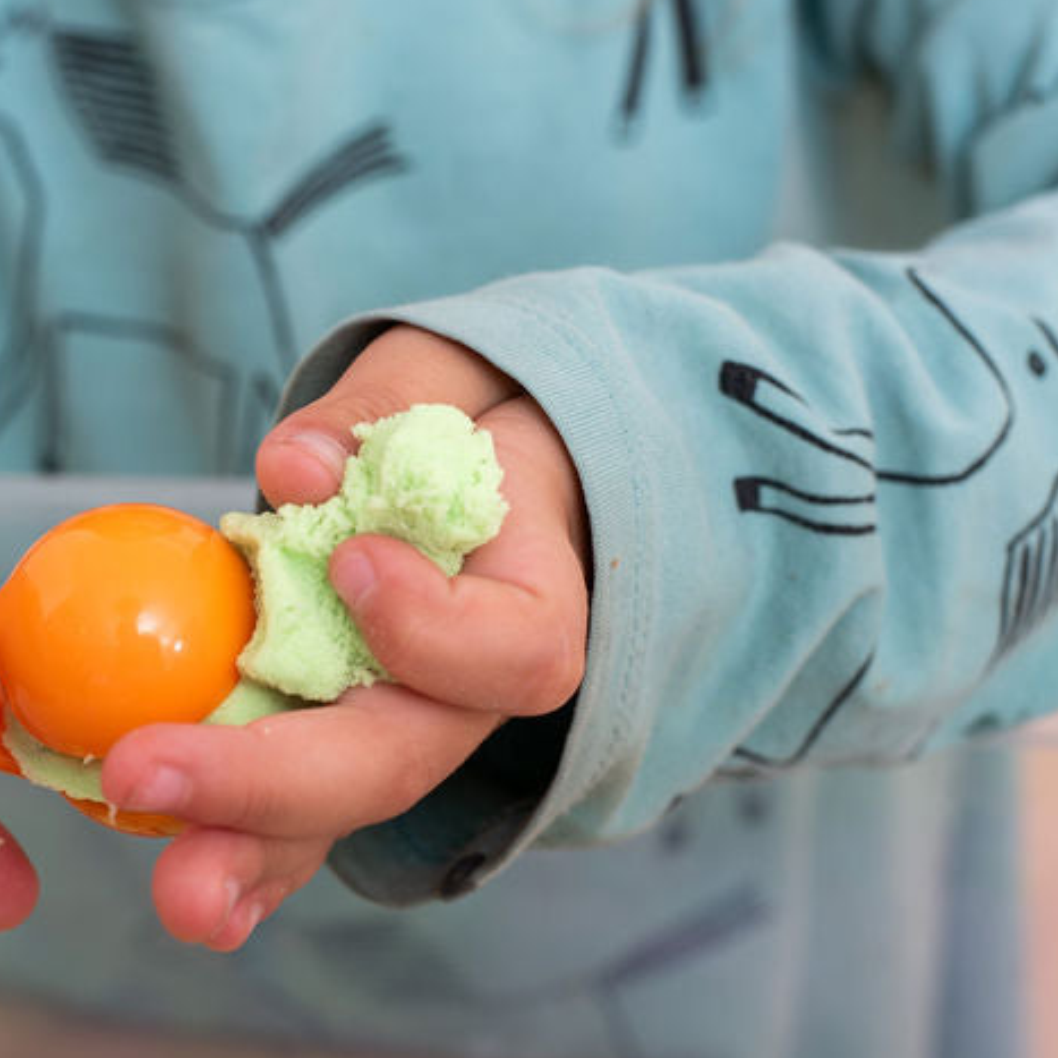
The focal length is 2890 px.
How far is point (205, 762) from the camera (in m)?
0.344
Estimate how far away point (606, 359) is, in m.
0.384
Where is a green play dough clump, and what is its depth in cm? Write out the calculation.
Location: (295, 581)
Edges: (62, 794), (490, 436)
Size in pixels = sqrt((490 - 62)^2 + (794 - 436)^2) = 558 px
Actual size: about 7.0 cm
Distance from the camera = focal length * actual size / size in pixels = 2890 * 7.0 / 558 = 36.3 cm
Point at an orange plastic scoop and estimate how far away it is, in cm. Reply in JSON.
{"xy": [37, 644], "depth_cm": 36.9}
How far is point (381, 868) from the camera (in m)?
0.417
